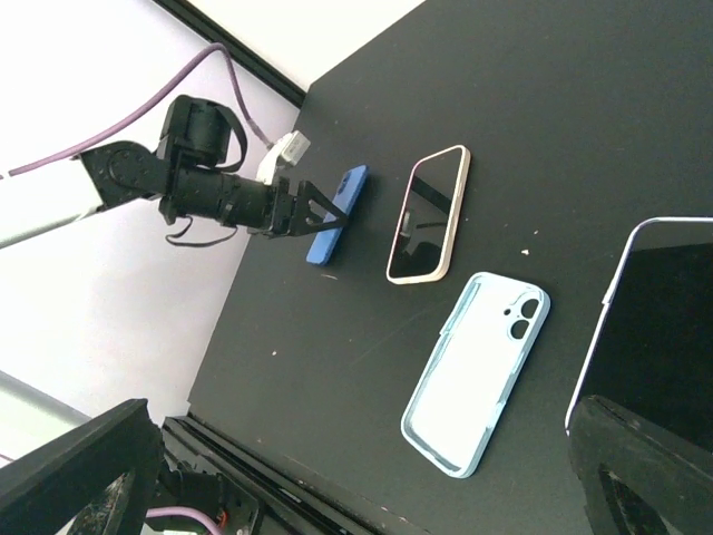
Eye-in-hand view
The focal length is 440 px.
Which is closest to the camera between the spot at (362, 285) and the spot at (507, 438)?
spot at (507, 438)

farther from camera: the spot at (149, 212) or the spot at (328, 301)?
spot at (149, 212)

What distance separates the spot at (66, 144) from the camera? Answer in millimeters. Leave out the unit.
722

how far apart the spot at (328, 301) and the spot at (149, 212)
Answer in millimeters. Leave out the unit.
448

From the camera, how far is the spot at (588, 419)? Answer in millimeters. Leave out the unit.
86

